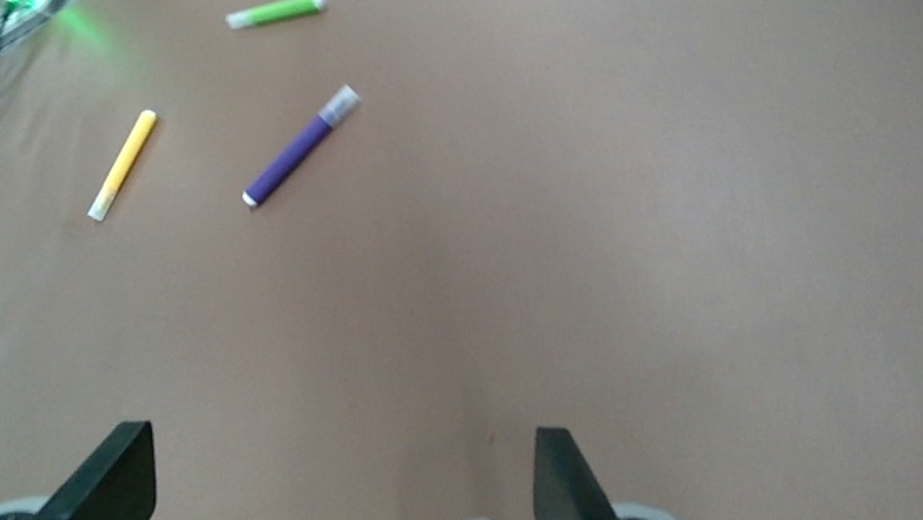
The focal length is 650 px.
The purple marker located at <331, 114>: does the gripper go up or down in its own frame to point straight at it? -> up
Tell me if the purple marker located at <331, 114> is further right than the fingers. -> nope
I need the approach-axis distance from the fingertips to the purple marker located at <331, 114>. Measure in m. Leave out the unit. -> 0.399
